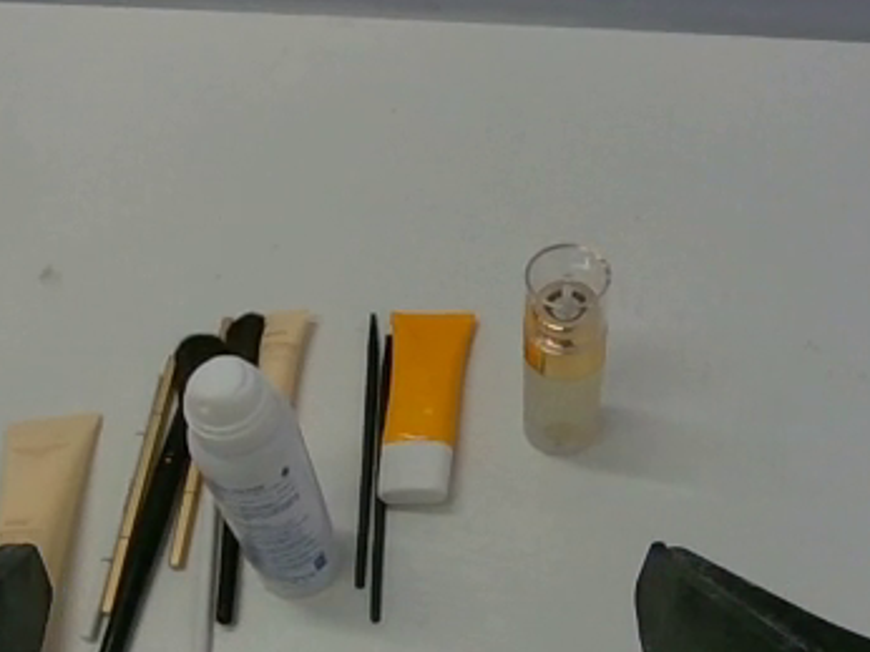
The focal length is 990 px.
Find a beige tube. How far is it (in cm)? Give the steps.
Position in the image: (46, 451)
Opposite edges: (0, 486), (79, 504)
Apparent span = √((79 - 0)² + (504 - 486)²) = 81 px
Real span ≈ 4.3 cm
Distance from the camera = focal length · real span / apparent span = 990 · 4.3 / 81 = 52.6 cm
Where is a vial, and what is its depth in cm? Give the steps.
Position in the image: (564, 275)
Opposite edges: (523, 347), (603, 351)
Apparent span = √((603 - 523)² + (351 - 347)²) = 80 px
Real span ≈ 3.4 cm
Distance from the camera = focal length · real span / apparent span = 990 · 3.4 / 80 = 42.1 cm
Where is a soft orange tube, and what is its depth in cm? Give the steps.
Position in the image: (431, 338)
Opposite edges: (388, 404), (458, 410)
Apparent span = √((458 - 388)² + (410 - 404)²) = 70 px
Real span ≈ 3.5 cm
Distance from the camera = focal length · real span / apparent span = 990 · 3.5 / 70 = 49.5 cm
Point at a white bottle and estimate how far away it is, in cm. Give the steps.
Position in the image: (247, 444)
Opposite edges: (215, 498), (308, 455)
Apparent span = √((308 - 215)² + (498 - 455)²) = 102 px
Real span ≈ 4.0 cm
Distance from the camera = focal length · real span / apparent span = 990 · 4.0 / 102 = 38.8 cm
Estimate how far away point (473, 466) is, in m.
0.49
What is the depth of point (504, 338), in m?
0.53
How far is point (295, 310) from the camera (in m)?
0.55
